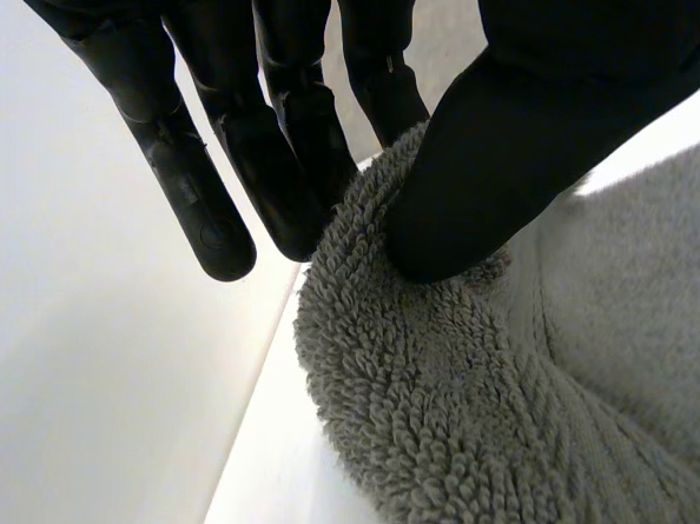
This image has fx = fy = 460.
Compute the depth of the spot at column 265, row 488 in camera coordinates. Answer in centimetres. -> I'd say 24.7 centimetres.
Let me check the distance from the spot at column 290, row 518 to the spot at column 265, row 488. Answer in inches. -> Somewhere around 1.3 inches.
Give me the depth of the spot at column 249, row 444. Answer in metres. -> Its depth is about 0.288 metres.
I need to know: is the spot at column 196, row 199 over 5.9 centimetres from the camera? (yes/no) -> yes
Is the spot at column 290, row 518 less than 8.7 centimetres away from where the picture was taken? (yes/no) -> no
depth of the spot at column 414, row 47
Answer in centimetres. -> It's roughly 53.6 centimetres from the lens.
